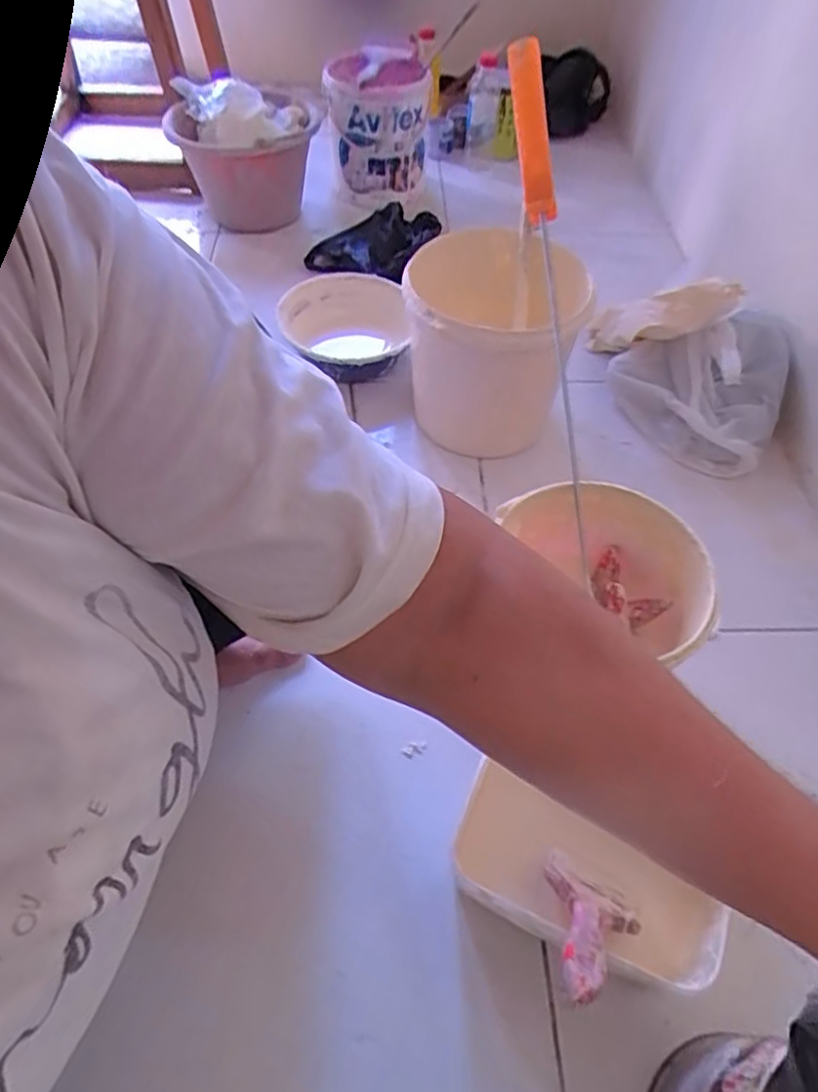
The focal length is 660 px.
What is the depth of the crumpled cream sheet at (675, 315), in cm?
84.5
